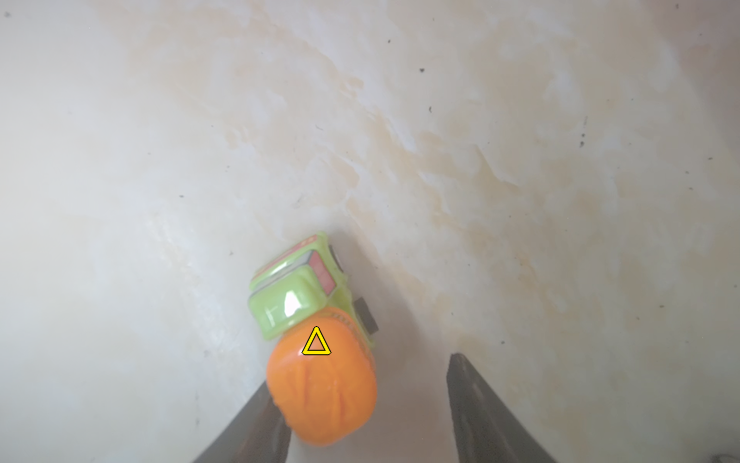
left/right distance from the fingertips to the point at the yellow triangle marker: Close to 14 mm to the left.
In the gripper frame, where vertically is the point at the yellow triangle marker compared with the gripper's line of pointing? 32 mm up.
